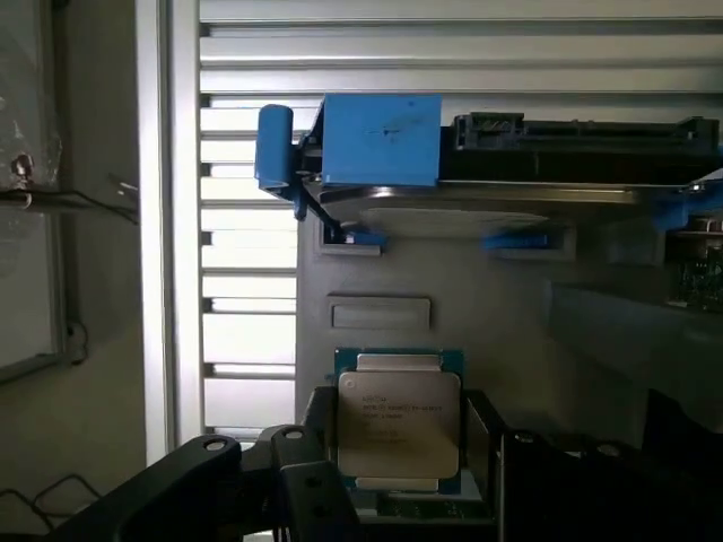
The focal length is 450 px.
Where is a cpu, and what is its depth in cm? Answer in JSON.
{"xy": [398, 424], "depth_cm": 13.9}
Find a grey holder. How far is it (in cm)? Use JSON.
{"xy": [531, 339], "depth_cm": 25.2}
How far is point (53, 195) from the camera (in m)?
0.45
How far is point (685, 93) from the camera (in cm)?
24.7
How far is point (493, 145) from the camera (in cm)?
10.2
